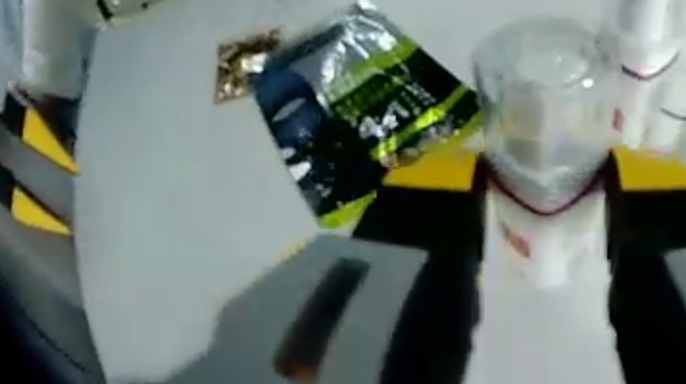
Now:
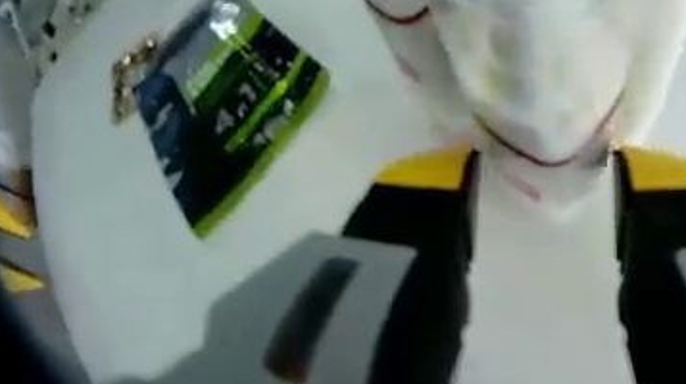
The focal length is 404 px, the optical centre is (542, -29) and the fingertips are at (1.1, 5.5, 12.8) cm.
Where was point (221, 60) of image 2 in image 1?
[368, 75]
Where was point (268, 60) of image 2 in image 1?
[423, 85]
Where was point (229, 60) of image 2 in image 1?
[377, 76]
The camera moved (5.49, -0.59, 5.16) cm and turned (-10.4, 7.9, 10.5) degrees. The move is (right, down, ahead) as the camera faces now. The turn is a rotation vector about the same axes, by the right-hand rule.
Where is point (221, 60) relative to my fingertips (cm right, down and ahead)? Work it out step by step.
Same point in image 1: (368, 75)
Lens distortion: too large to triangulate
Estimated depth ≈ 17.8 cm
Right of the camera ≈ -19.0 cm
Down from the camera ≈ 5.3 cm
From the fingertips = (right, down, depth) - fingertips = (-19.0, 5.3, 17.8) - (1.1, 5.5, 12.8) = (-20.1, -0.2, 5.0) cm
Would closing now pinch that exact spot? no
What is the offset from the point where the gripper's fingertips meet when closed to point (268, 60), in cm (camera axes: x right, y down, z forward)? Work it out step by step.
Same point in image 1: (423, 85)
Lens distortion: too large to triangulate
Estimated depth ≈ 17.9 cm
Right of the camera ≈ -15.0 cm
Down from the camera ≈ 4.9 cm
From the fingertips = (right, down, depth) - fingertips = (-15.0, 4.9, 17.9) - (1.1, 5.5, 12.8) = (-16.1, -0.6, 5.1) cm
Would closing now pinch that exact spot? no
